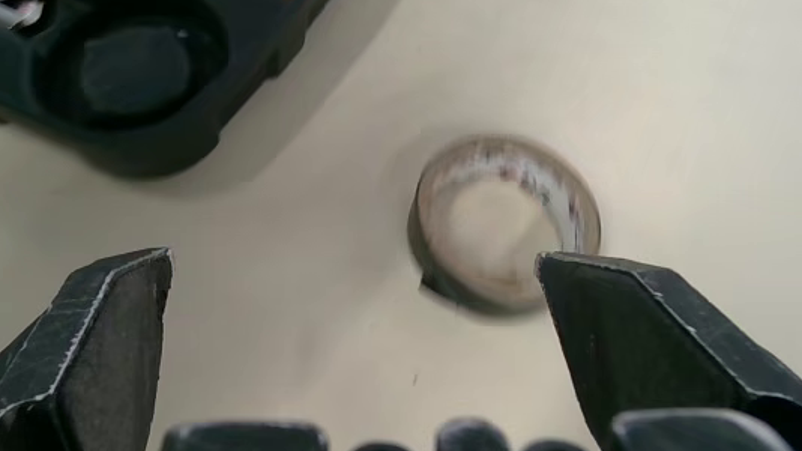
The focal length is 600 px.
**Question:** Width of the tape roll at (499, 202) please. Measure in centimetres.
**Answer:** 5.5

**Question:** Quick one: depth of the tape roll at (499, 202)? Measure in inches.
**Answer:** 7.1

